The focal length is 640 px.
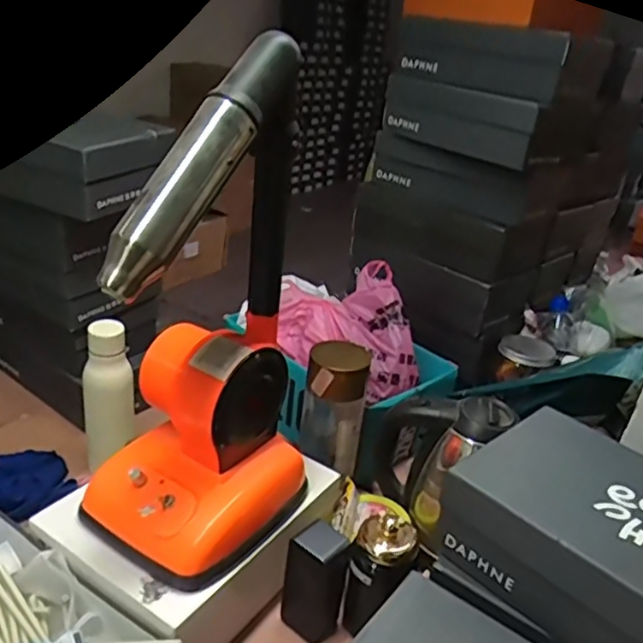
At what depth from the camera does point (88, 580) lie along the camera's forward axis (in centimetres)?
66.1

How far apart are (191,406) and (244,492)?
0.370 feet

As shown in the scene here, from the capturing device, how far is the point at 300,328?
3.399ft

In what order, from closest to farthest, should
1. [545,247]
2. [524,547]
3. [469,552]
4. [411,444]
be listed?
[524,547] < [469,552] < [411,444] < [545,247]

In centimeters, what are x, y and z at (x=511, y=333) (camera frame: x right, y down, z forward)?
(33.3, 2.0, 112.7)

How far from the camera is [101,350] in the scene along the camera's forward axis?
0.856 metres

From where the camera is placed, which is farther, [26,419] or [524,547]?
[26,419]

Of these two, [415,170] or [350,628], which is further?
[415,170]

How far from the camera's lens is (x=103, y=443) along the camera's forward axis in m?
0.931

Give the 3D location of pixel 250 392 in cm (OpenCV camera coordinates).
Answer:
(-7.5, 7.5, 68.1)

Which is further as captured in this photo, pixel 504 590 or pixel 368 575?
pixel 368 575

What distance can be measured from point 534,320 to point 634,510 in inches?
24.35

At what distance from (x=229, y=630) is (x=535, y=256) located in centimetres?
74.9

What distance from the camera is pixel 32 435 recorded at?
3.285 ft

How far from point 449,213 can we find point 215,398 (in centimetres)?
56.5

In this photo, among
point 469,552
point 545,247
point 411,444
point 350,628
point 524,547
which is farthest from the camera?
point 545,247

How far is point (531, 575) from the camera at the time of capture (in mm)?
541

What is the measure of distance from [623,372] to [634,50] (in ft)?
2.074

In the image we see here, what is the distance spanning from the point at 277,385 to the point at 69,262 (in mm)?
368

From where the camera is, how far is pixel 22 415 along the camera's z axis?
103.6cm

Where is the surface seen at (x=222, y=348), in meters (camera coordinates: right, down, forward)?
(-0.103, 0.028, 0.672)

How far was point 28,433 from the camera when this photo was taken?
100.2cm

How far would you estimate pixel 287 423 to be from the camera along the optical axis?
3.430 feet
